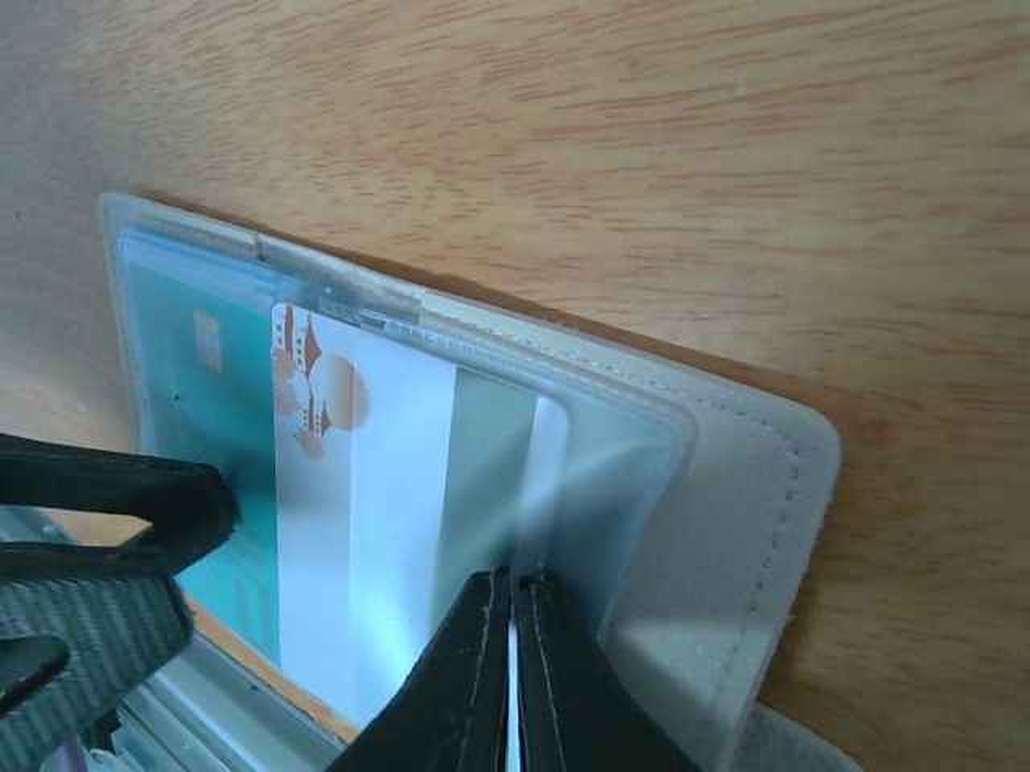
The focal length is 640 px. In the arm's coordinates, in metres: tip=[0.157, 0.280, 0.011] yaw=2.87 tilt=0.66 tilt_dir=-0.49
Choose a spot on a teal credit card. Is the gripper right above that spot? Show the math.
Teal credit card: at (201, 344)
Spot straight below the gripper: (514, 605)
Offset right in the picture ≈ -0.080 m
Offset up in the picture ≈ 0.029 m
Picture right, in the arm's axes = (cos(yaw), sin(yaw)) = (cos(2.87), sin(2.87)) = (-0.963, 0.268)
Picture up, in the arm's axes = (-sin(yaw), cos(yaw)) = (-0.268, -0.963)
Move = offset right × picture right + offset up × picture up = -0.080 × (-0.963, 0.268) + 0.029 × (-0.268, -0.963) = (0.069, -0.049) m
New position = tip + move = (0.157, 0.280) + (0.069, -0.049) = (0.226, 0.231) m
Distance to move = √(0.069² + (-0.049)²) = 0.085 m
Lined up (within 0.02 m)? 0.085 ≥ 0.02, so no
